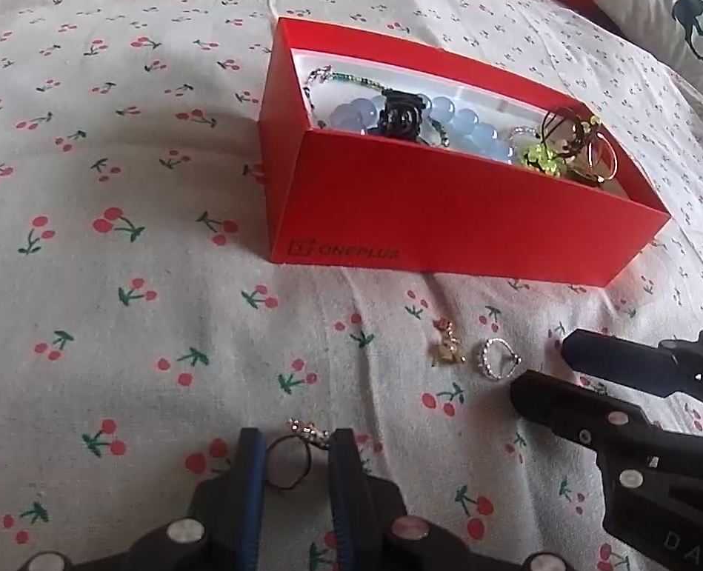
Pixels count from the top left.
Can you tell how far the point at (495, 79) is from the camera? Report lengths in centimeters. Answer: 20.9
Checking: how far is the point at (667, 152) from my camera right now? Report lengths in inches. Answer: 15.6
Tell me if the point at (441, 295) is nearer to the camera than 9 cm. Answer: no
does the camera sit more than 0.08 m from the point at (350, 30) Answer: yes
